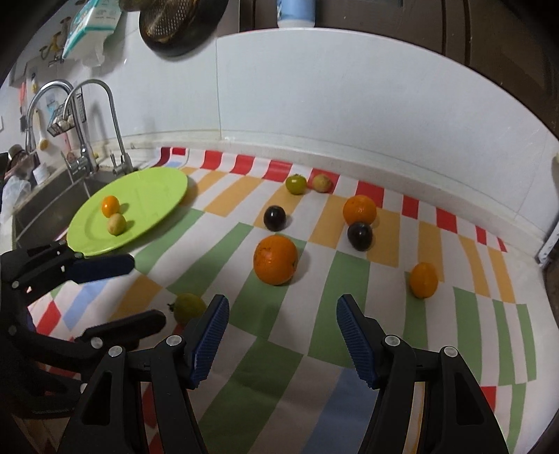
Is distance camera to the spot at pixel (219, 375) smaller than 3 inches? no
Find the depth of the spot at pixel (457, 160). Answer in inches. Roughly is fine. 9 inches
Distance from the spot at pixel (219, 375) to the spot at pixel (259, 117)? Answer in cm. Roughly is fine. 36 centimetres
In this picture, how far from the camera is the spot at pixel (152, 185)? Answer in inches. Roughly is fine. 12 inches
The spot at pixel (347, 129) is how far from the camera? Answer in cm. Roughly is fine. 28 centimetres
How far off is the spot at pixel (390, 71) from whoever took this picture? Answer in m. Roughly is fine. 0.20 metres
